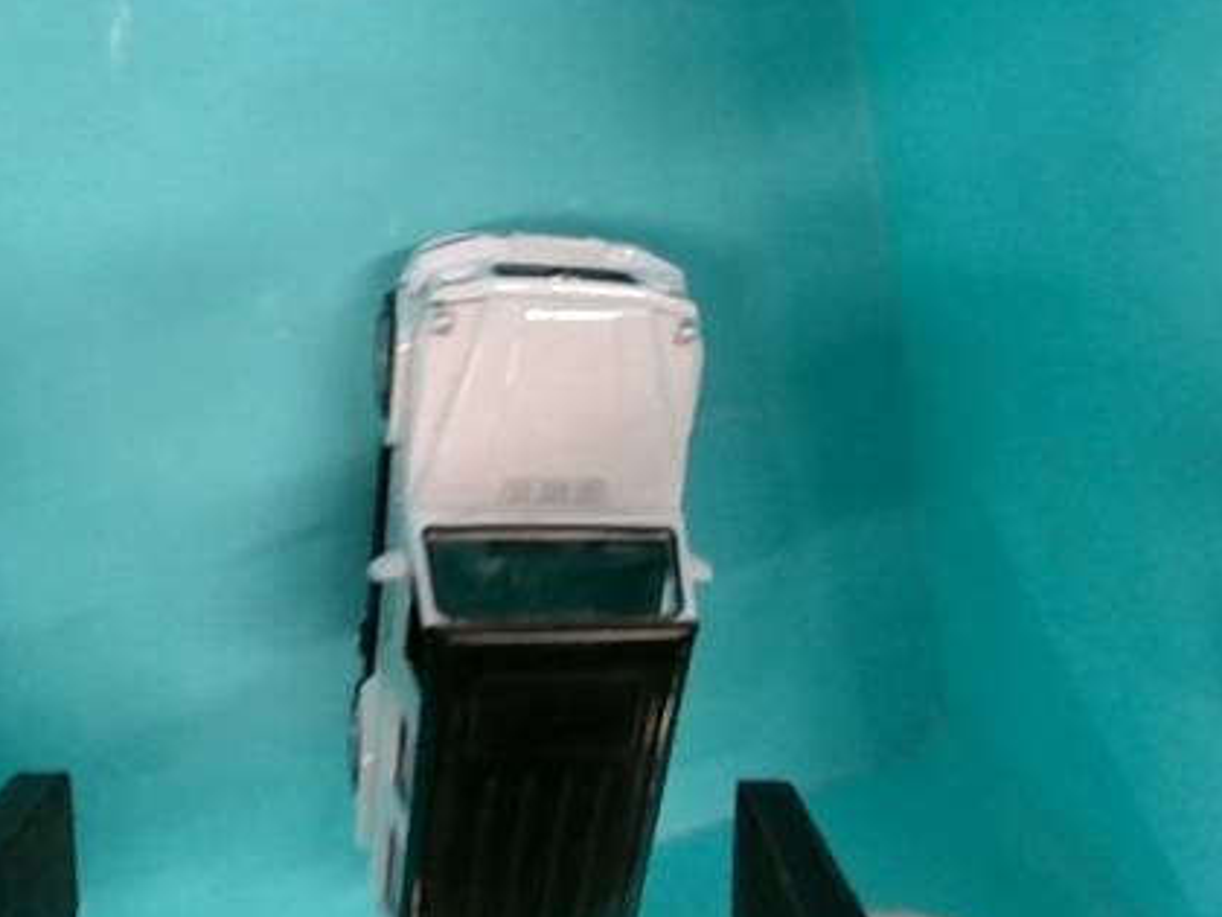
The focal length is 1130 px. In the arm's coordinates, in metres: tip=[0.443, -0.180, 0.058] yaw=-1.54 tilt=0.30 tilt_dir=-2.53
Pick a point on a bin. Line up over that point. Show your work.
Bin: at (33, 68)
Where the gripper would land: (406, 751)
Error right in the image ~ -0.050 m
Error up in the image ~ 0.101 m
Image right, in the arm's axes = (cos(yaw), sin(yaw)) = (cos(-1.54), sin(-1.54)) = (0.031, -1.000)
Image up, in the arm's axes = (-sin(yaw), cos(yaw)) = (1.000, 0.031)
Move = error right * image right + error up * image up = -0.050 * (0.031, -1.000) + 0.101 * (1.000, 0.031) = (0.099, 0.053) m
Goal = tip + move = (0.443, -0.180) + (0.099, 0.053) = (0.542, -0.127) m
Distance to move = sqrt(0.099**2 + 0.053**2) = 0.112 m
Lined up to begin with (within 0.02 m)? 0.112 >= 0.02, so no
